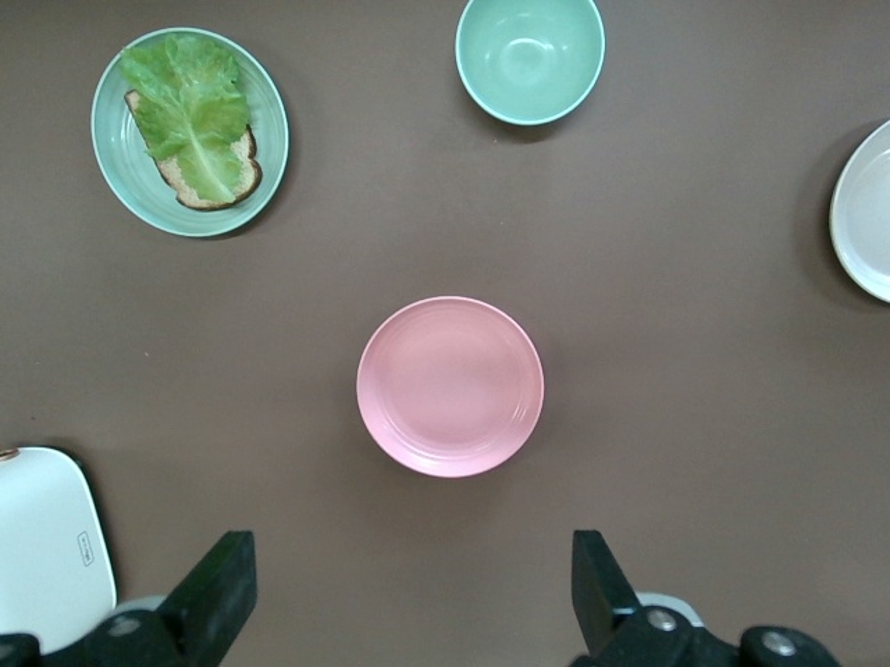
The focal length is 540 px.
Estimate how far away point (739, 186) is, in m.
0.548
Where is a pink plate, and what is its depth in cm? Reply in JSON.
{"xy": [449, 368], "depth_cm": 59.0}
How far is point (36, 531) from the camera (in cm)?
53.8
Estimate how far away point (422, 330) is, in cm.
58.2
